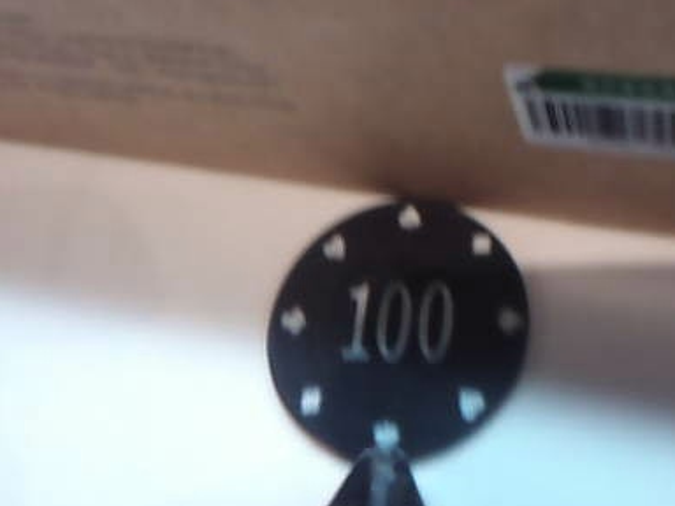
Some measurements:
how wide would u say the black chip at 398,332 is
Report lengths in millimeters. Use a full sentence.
The estimated width of the black chip at 398,332 is 38 millimeters.
